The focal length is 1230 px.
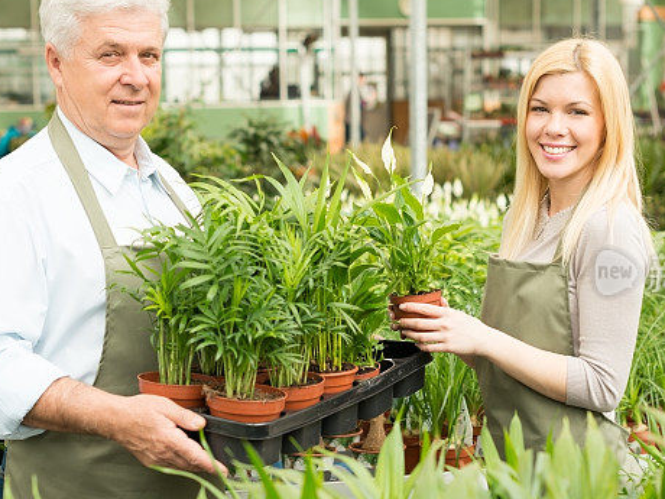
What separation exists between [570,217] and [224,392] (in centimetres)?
68

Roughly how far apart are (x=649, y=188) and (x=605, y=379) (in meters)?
6.67

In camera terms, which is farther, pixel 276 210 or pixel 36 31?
pixel 36 31

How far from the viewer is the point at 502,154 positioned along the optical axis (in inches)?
399

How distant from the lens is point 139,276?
1.98 m

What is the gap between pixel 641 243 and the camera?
6.92 ft

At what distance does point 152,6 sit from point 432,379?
61.7 inches

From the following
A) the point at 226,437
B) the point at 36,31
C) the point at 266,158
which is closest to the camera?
the point at 226,437

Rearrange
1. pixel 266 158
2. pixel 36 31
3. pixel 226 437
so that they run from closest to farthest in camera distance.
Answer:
1. pixel 226 437
2. pixel 266 158
3. pixel 36 31

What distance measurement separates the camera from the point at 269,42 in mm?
20993

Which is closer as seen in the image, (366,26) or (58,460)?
(58,460)

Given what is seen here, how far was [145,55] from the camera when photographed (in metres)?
2.03

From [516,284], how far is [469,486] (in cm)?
77

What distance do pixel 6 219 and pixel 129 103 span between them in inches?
11.1

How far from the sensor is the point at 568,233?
210 centimetres

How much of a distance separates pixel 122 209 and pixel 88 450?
1.34 feet

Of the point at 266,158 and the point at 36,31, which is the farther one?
the point at 36,31

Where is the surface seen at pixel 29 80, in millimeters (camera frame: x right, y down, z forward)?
(-5056, -2822, 20651)

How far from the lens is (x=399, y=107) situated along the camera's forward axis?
23.7 m

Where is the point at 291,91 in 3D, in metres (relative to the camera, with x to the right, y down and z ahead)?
(-0.69, -2.62, 20.57)

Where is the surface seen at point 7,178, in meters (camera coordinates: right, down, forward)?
(-0.51, -0.11, 1.96)

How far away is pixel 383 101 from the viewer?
2394 cm

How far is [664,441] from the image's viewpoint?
1.60 metres
